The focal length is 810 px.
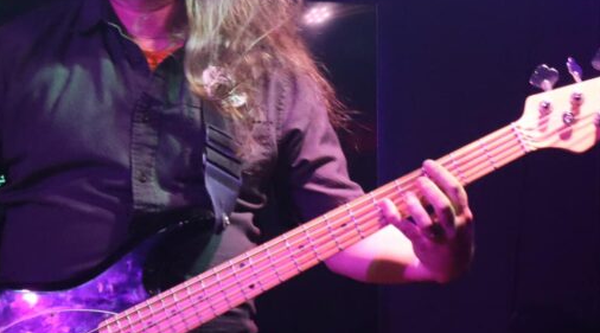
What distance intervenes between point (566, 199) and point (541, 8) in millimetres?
909

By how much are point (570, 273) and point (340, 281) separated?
3.11ft

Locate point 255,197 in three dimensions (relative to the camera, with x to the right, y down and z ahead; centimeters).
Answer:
(-11, 7, 202)

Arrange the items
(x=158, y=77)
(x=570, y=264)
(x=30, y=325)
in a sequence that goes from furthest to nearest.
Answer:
(x=570, y=264) → (x=158, y=77) → (x=30, y=325)

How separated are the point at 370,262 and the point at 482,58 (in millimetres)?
1900

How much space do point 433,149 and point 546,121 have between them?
1.59 metres

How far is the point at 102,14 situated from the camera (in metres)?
2.12

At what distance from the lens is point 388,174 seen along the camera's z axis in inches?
139

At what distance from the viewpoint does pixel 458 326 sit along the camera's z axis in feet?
11.5

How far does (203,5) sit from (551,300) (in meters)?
1.91

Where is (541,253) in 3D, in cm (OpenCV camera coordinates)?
(101, 36, 333)

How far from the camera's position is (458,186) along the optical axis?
68.2 inches

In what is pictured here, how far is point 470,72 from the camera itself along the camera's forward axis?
3.62 m

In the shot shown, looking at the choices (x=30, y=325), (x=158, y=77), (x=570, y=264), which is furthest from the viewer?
(x=570, y=264)

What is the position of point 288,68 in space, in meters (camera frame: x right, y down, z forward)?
(-0.03, -0.27, 2.24)

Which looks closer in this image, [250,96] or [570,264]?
[250,96]

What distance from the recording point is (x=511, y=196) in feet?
11.5

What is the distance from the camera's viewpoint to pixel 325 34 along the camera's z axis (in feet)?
11.6

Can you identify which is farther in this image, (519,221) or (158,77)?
(519,221)

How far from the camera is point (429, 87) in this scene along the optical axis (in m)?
3.61

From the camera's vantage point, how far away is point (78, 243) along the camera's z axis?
6.01 ft

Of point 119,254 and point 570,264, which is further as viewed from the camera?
point 570,264

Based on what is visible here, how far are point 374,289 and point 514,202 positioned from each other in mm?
720
